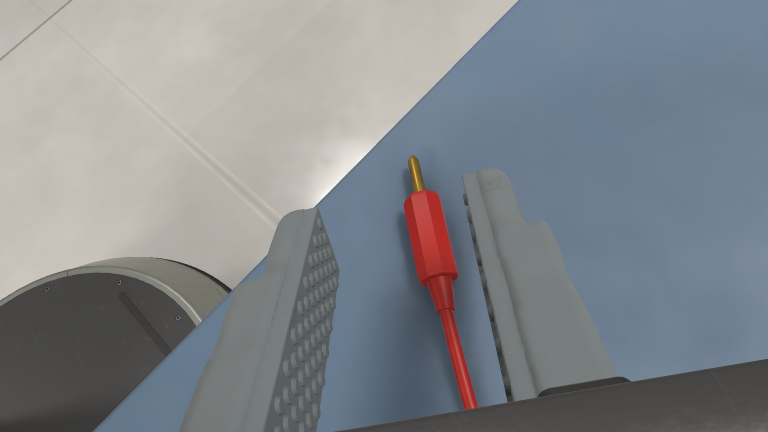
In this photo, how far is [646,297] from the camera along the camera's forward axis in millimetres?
181

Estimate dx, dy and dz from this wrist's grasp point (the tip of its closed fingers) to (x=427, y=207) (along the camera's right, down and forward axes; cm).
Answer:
(1.0, -0.5, 4.3)

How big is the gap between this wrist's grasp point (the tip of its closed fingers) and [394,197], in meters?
0.06

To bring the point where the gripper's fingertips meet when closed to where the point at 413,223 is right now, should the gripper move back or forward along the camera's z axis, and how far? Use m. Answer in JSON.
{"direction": "forward", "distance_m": 0.043}

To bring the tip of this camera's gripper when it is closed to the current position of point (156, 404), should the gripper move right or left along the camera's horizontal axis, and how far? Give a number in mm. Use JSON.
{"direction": "left", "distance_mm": 78}

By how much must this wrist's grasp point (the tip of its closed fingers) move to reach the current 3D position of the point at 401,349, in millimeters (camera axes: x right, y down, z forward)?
(2, 40, 37)

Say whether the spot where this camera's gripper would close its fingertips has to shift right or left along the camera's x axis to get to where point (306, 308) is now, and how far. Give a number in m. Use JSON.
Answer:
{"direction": "left", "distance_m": 0.019}

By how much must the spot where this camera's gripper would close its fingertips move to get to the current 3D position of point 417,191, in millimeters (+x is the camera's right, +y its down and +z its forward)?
(8, -10, 51)

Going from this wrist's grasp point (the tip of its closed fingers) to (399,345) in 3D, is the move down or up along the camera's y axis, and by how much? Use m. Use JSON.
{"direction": "down", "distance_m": 0.038}

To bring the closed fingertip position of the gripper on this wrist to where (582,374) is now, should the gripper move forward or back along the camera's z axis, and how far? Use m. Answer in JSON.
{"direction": "back", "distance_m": 0.071}

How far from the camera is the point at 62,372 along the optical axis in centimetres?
79.0

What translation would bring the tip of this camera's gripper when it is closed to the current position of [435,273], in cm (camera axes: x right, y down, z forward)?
(1.2, 1.5, 3.3)

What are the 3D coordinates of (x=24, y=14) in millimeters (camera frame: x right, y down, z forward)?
(-919, -515, 1555)

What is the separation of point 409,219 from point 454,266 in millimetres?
22

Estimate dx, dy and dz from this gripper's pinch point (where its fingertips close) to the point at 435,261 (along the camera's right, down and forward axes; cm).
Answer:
(1.2, 1.2, 3.4)

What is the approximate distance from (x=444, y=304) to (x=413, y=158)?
0.05 m

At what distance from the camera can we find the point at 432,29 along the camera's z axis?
1.24m

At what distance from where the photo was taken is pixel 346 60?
125.4 centimetres

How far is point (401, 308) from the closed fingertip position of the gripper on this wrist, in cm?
5.1
